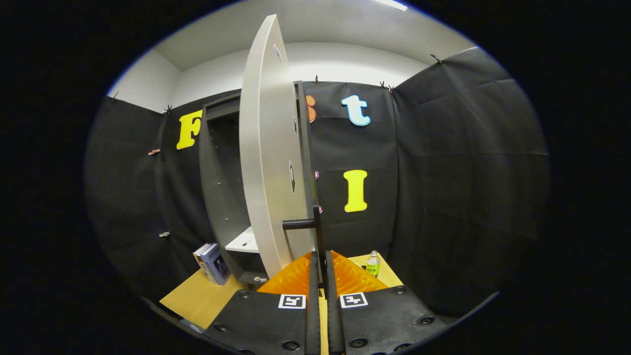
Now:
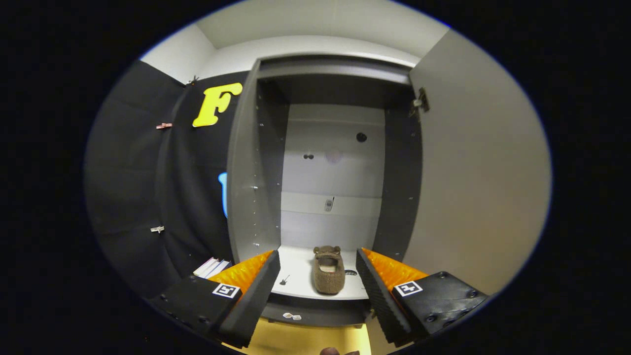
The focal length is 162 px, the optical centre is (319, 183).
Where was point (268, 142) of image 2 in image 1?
[228, 156]
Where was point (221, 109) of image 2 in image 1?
[195, 133]
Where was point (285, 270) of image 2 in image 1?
[252, 235]
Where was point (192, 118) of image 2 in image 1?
[175, 143]
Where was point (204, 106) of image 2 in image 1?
[182, 132]
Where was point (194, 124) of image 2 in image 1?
[177, 147]
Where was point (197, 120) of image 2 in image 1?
[179, 143]
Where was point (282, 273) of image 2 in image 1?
[250, 237]
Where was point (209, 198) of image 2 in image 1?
[200, 201]
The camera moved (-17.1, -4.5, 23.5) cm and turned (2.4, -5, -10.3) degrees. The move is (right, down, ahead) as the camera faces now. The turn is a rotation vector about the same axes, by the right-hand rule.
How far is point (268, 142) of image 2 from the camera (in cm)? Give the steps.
Match in image 1: (228, 156)
Lens distortion: too large to triangulate
Depth by eye ≈ 39.5 cm
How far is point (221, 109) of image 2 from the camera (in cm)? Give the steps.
Match in image 1: (195, 133)
Lens distortion: too large to triangulate
Depth by eye ≈ 61.3 cm
